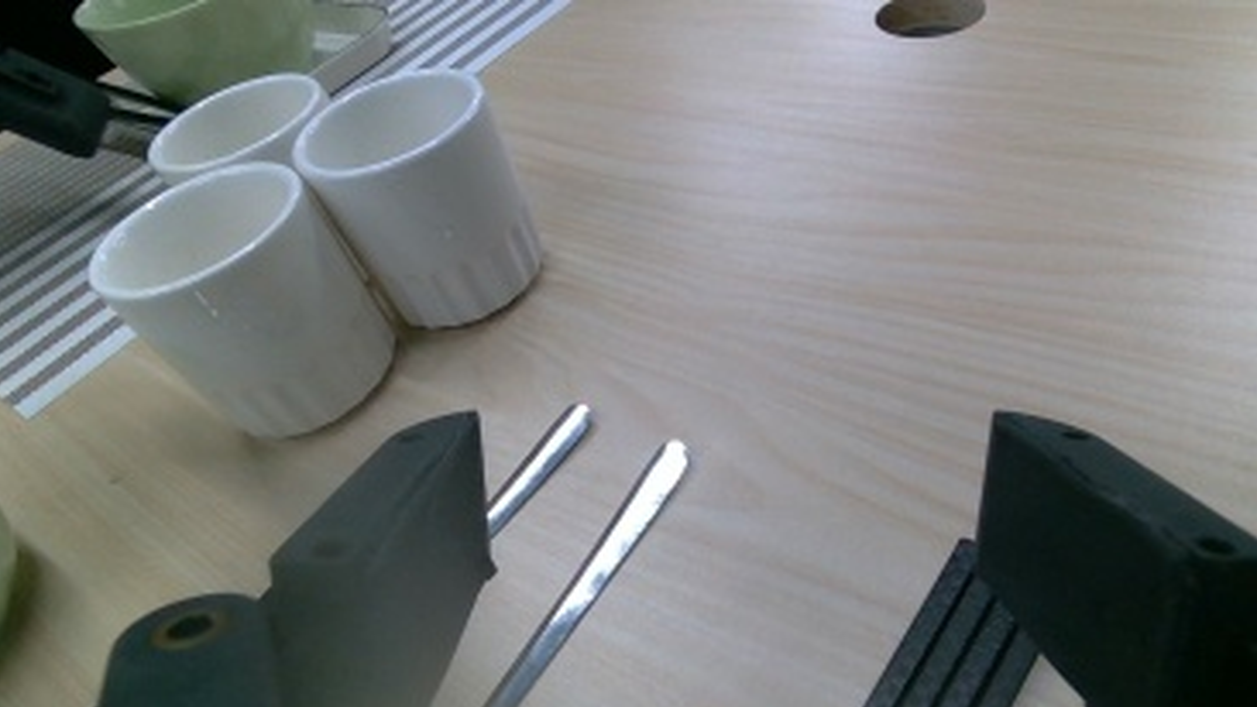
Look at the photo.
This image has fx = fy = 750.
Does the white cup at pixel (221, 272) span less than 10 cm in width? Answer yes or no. yes
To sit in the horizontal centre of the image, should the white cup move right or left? right
